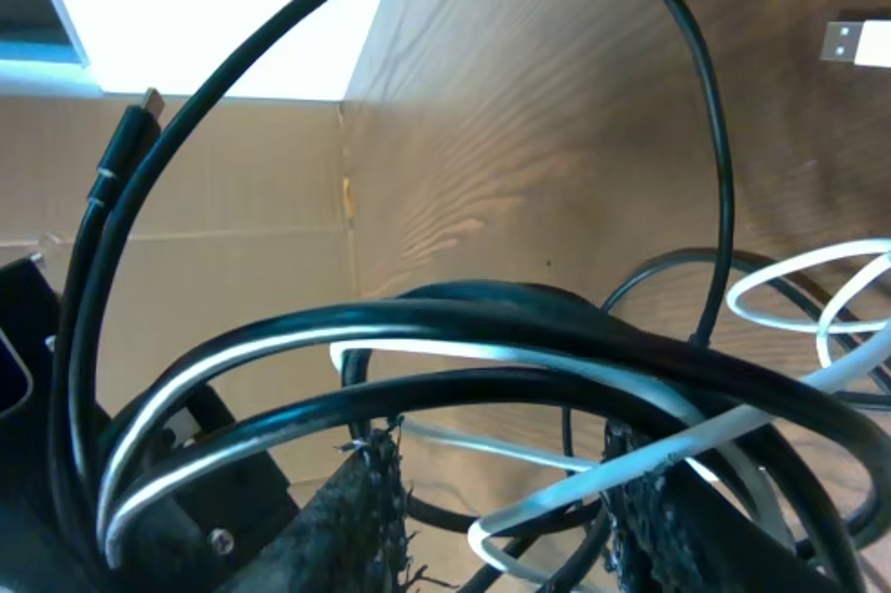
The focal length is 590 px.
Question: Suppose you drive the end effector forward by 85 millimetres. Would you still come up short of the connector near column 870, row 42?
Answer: yes

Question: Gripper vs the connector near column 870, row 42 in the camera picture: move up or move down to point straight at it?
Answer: up

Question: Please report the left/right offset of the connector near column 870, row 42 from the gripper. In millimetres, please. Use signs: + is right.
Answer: 124

